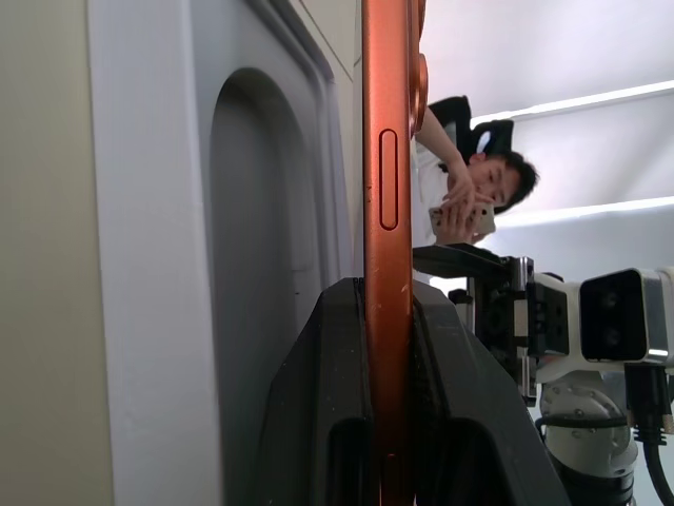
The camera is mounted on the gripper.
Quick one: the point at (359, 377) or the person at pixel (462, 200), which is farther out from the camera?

The farther one is the person at pixel (462, 200).

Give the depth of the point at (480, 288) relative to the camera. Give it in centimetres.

Its depth is about 23.9 cm.

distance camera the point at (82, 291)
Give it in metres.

I'd estimate 0.079 m.

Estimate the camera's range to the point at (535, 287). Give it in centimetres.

21.5 cm.

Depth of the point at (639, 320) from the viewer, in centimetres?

18.7 cm, roughly.

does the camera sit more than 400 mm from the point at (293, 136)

No.

